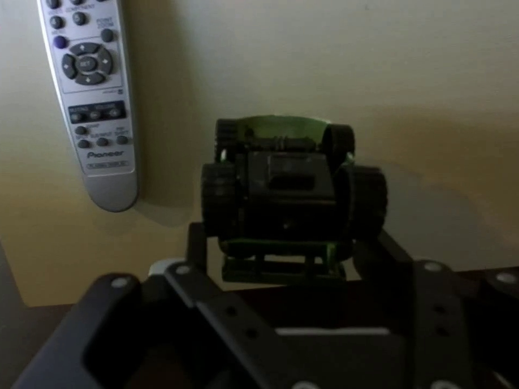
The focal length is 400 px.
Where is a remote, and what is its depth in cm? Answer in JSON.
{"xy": [82, 25], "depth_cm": 22.2}
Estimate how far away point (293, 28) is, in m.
0.227
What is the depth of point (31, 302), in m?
0.318
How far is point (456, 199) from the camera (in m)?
0.248
